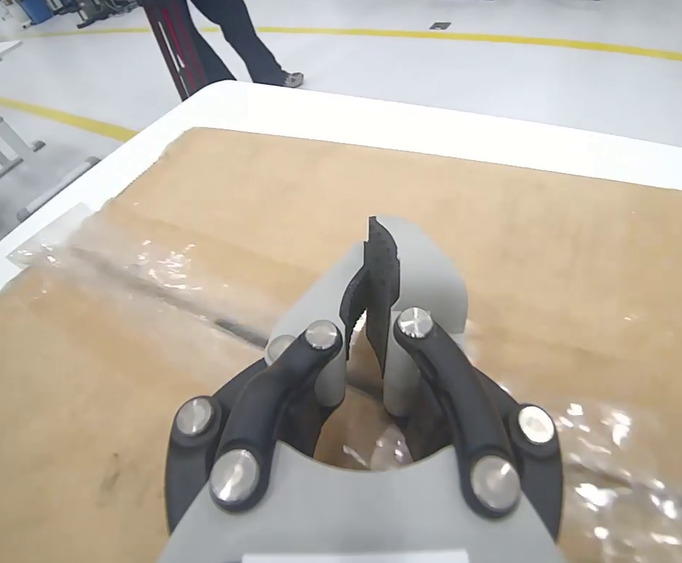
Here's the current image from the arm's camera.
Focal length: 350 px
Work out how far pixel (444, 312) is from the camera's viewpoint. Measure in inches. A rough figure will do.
About 4 in.
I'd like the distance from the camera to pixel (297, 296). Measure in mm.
About 144 mm.
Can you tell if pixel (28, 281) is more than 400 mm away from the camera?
No.
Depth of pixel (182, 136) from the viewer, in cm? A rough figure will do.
About 24 cm.
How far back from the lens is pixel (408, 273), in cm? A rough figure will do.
About 10 cm.
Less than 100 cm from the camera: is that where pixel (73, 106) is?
No.
